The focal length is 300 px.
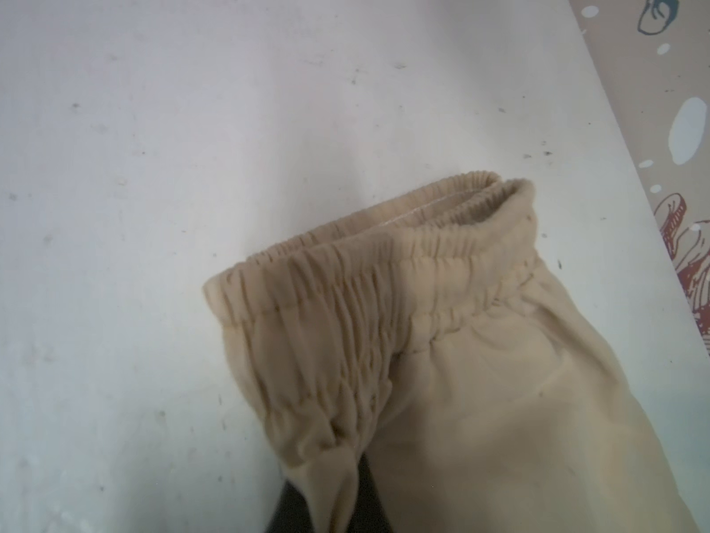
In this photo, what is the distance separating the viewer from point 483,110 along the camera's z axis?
9.09 inches

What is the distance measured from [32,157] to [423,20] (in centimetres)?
24.0

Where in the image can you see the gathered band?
[364,296]

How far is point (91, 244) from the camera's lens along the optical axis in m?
0.08

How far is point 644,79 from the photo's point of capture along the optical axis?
0.40 m

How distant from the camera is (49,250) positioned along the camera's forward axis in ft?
0.26

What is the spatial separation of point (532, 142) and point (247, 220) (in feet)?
0.84

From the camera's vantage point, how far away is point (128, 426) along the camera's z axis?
0.266ft

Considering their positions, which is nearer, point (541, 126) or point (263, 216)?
point (263, 216)

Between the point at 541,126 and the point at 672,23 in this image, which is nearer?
the point at 541,126

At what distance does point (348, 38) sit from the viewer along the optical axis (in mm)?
169

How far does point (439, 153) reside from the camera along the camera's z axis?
18.9cm

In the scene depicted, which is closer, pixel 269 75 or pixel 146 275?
pixel 146 275

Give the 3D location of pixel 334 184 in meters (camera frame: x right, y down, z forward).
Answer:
(-0.010, -0.036, 0.140)

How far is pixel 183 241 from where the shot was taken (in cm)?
9.9

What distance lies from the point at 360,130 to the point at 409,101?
50 mm

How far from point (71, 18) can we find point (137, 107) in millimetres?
35

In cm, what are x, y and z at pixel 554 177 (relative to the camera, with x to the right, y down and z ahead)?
(16.8, -7.1, 27.0)
